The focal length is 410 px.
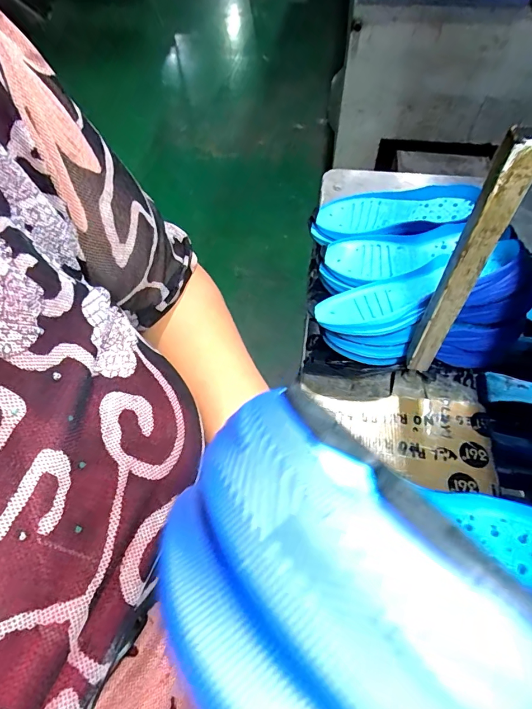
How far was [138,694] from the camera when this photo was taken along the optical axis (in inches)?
8.56

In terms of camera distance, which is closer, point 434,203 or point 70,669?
point 70,669

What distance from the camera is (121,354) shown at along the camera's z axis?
20.8cm

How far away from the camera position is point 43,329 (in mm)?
161

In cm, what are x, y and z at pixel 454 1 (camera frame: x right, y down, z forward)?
(51.5, -96.7, 113.0)

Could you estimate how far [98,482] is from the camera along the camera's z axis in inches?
6.79

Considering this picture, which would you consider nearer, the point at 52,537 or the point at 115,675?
the point at 52,537

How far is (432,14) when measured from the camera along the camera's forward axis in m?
1.208

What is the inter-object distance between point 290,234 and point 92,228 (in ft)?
5.789

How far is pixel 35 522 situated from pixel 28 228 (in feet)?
0.396

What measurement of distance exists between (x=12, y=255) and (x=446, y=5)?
1509 millimetres

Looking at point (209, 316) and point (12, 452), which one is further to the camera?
point (209, 316)

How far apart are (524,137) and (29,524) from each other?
375mm

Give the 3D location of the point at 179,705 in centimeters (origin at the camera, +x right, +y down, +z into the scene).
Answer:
(-5.0, 20.2, 23.3)

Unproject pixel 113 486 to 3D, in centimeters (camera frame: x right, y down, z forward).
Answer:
(-6.6, 5.7, 17.7)

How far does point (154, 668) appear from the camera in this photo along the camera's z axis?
226 millimetres

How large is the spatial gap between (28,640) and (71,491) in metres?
0.051

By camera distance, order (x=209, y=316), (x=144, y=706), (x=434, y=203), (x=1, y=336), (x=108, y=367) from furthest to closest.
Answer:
1. (x=434, y=203)
2. (x=209, y=316)
3. (x=144, y=706)
4. (x=108, y=367)
5. (x=1, y=336)

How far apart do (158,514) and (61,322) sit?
0.318 feet

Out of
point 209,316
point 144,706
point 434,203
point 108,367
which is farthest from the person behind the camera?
point 434,203

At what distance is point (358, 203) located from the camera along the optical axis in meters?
0.699

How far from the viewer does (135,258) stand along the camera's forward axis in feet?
0.877

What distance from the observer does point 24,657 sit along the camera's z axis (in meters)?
0.145
